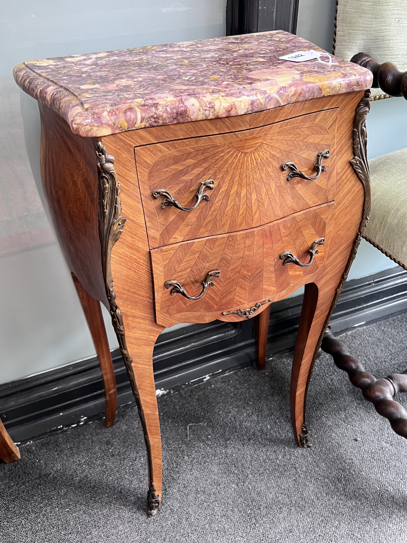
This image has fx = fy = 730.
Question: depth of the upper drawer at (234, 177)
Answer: 99.7 cm

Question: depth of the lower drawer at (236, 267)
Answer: 106.3 cm

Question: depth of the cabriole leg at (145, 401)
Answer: 116.7 cm

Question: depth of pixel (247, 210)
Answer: 102.3 cm

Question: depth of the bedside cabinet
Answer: 98.5 cm

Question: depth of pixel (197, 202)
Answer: 97.6 cm

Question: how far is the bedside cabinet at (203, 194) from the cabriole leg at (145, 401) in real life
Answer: 37.4 cm

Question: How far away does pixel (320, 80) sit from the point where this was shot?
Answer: 97.2 cm

